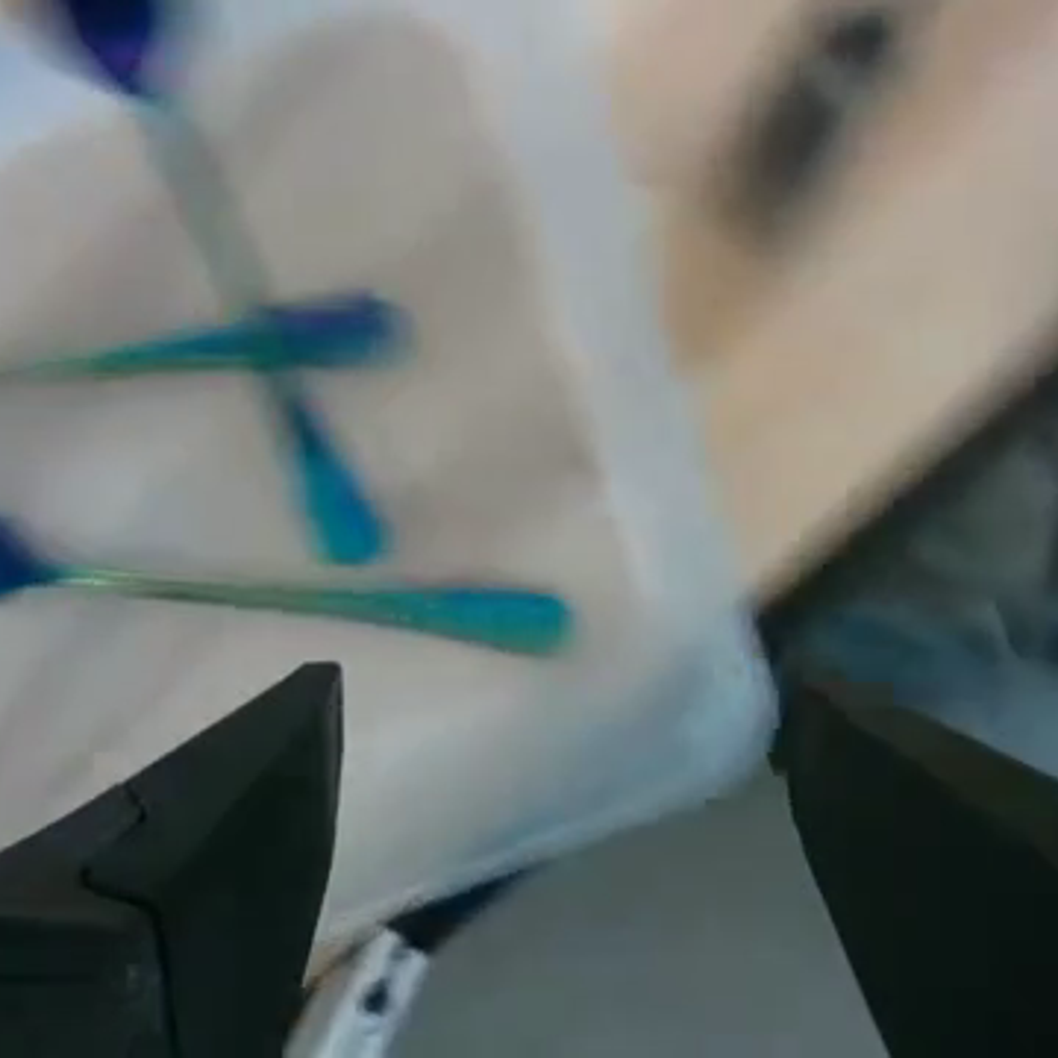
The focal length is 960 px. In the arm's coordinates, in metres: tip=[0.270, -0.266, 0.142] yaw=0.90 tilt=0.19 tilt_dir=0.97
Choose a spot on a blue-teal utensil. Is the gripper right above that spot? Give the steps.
Blue-teal utensil: at (342, 515)
Where the gripper would land: (414, 428)
Error right in the image ≈ -0.020 m
Error up in the image ≈ -0.022 m
Image right, in the arm's axes = (cos(yaw), sin(yaw)) = (cos(0.90), sin(0.90)) = (0.622, 0.783)
Image up, in the arm's axes = (-sin(yaw), cos(yaw)) = (-0.783, 0.622)
Move = error right × image right + error up × image up = -0.020 × (0.622, 0.783) + (-0.022) × (-0.783, 0.622) = (0.005, -0.029) m
Target = tip + move = (0.270, -0.266) + (0.005, -0.029) = (0.275, -0.295) m
Length of the move = √(0.005² + (-0.029)²) = 0.029 m
Lined up (within 0.02 m)? 0.029 ≥ 0.02, so no
